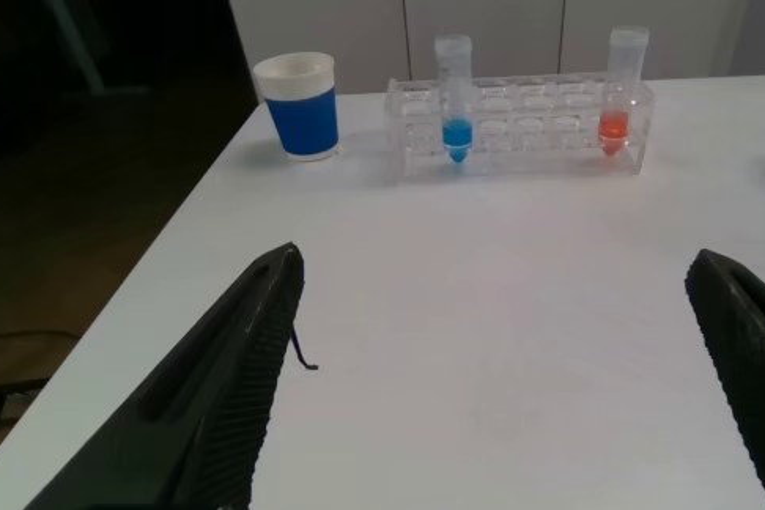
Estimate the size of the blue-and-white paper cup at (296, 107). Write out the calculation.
Real size ≈ 10.5 cm
Endpoints: (292, 54), (300, 159)
Size in pixels = √((300 - 292)² + (159 - 54)²) = 105 px
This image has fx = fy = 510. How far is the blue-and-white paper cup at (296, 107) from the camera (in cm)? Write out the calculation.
Distance from the camera = focal length · real size / size in pixels = 510 · 10.5 / 105 = 51.0 cm
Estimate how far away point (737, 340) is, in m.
0.097
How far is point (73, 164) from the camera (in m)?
2.336
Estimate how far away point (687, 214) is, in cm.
42.9
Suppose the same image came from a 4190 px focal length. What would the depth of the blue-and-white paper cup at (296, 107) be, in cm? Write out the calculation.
Distance from the camera = focal length · real size / size in pixels = 4190 · 10.5 / 105 = 419.0 cm
